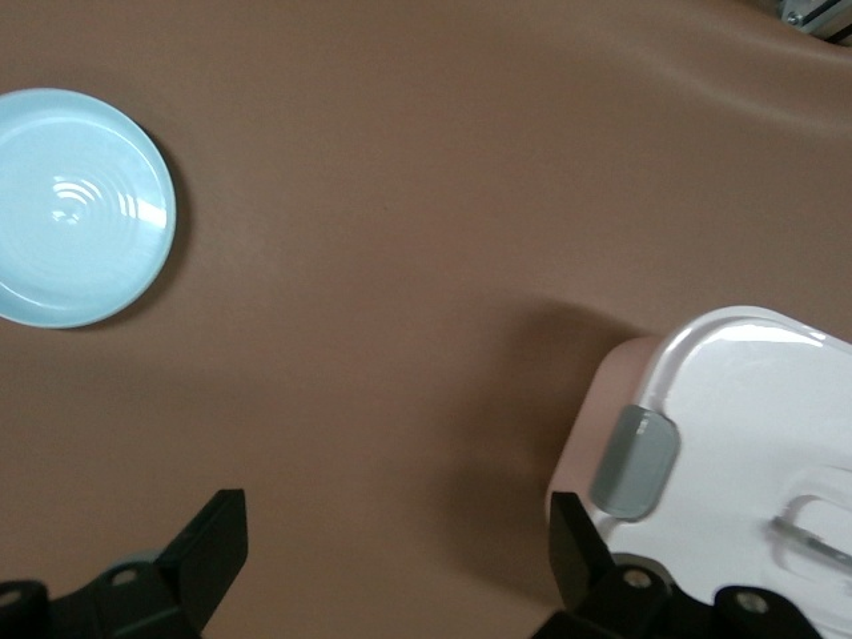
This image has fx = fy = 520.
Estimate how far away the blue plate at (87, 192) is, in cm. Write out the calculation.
Real size ≈ 17.9 cm
Opposite edges: (87, 96), (87, 324)
Size in the image = 324 − 96 = 228 px
Distance from the camera = focal length × real size ÷ size in the image = 520 × 17.9 ÷ 228 = 40.8 cm
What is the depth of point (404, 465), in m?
0.444
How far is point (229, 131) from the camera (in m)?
0.427
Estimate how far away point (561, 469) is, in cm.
42.6
